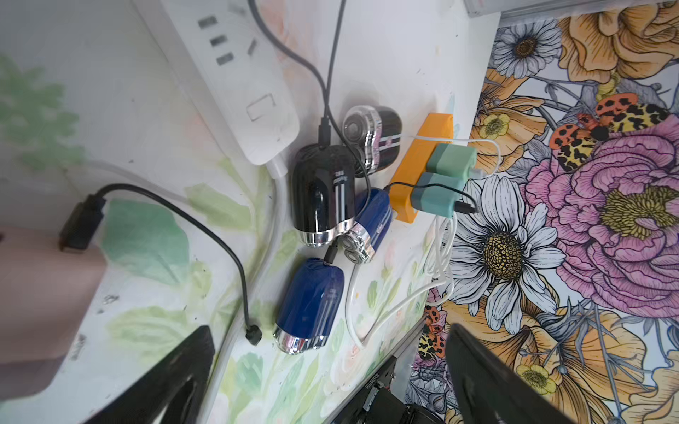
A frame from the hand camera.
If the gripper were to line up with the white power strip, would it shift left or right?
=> For the white power strip, it's left.
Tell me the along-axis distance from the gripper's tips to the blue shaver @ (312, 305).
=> Approximately 74 millimetres.
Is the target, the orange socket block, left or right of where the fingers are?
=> Going by the photo, right.
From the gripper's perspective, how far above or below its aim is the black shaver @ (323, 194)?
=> The black shaver @ (323, 194) is 18 millimetres up.
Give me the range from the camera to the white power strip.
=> Somewhere near 108 millimetres.
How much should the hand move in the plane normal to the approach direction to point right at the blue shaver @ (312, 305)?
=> Shift 16 millimetres left and 64 millimetres down.
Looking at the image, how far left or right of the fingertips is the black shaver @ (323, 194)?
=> Just about 7 millimetres left.
